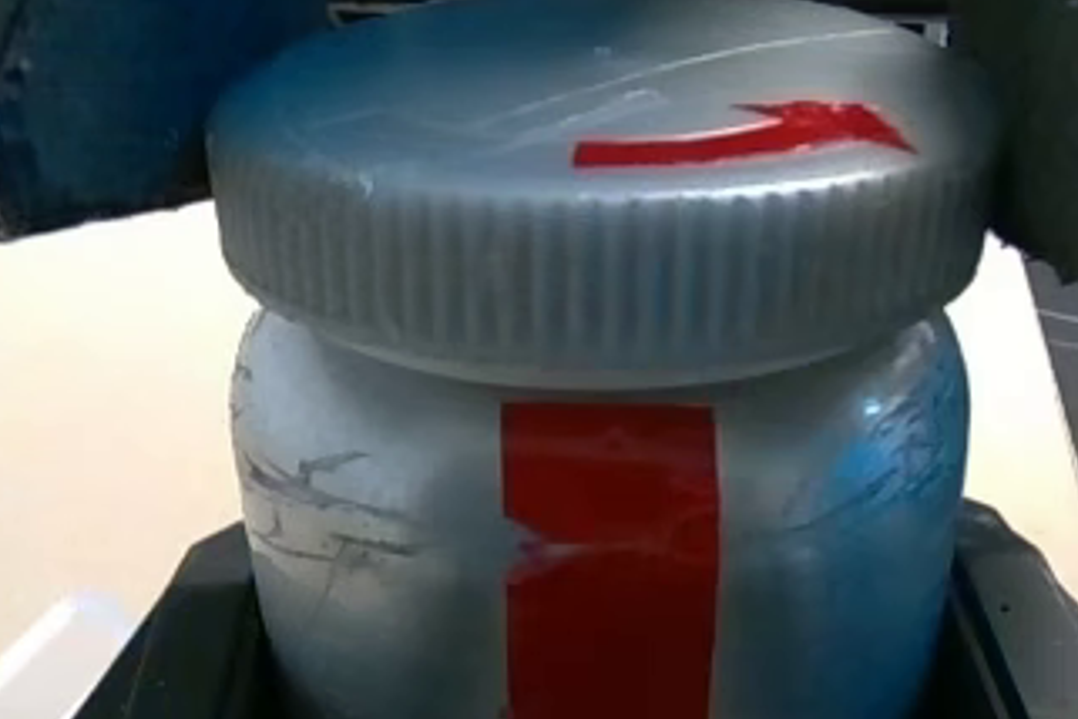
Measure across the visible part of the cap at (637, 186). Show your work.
Real span ≈ 4.5 cm
Opposite edges: (216, 186), (989, 186)
Apparent span = 989 - 216 = 773 px
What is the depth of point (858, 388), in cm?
7.8
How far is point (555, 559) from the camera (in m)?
0.075
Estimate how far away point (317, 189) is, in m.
0.073
